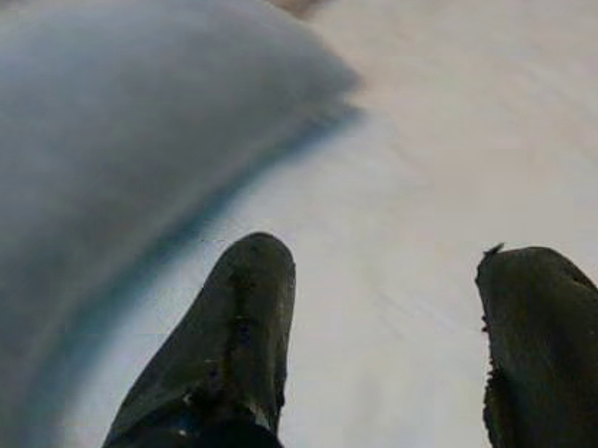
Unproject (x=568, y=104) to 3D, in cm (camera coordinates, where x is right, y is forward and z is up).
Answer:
(24.4, 50.8, 10.8)

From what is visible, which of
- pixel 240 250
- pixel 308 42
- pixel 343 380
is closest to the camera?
pixel 240 250

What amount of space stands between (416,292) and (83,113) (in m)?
0.221

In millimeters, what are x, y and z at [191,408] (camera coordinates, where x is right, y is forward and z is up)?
(-11, 63, -19)

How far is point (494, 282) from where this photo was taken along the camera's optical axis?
91mm

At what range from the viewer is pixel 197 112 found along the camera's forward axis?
0.364 metres

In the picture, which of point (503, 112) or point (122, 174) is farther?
point (503, 112)

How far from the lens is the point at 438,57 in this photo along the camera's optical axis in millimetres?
610

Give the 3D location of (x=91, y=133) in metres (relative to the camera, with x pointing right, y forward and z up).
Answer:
(-0.113, 0.327, 0.050)

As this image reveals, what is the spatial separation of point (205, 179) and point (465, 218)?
18.1cm

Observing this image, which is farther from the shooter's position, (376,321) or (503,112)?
(503,112)

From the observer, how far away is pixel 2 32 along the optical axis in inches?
14.16

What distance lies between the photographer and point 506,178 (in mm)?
437

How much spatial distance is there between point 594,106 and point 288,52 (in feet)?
0.939

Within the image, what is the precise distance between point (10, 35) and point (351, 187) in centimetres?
24.7

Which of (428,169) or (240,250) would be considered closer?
(240,250)

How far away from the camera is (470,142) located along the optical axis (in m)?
0.480

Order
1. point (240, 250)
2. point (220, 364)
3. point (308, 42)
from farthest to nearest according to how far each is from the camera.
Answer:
point (308, 42) → point (240, 250) → point (220, 364)

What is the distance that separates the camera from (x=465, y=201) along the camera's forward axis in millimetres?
420

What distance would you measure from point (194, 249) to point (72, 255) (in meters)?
0.090

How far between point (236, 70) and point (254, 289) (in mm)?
327

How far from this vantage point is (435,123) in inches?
19.97

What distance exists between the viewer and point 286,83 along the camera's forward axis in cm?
41.3
